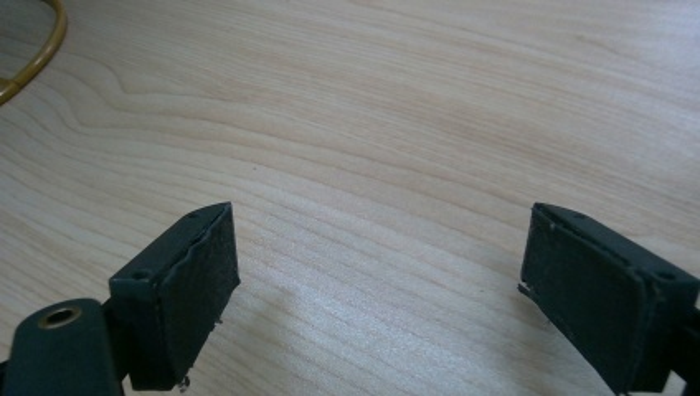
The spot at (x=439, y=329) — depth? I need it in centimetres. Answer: 11
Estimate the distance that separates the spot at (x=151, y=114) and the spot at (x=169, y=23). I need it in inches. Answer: 3
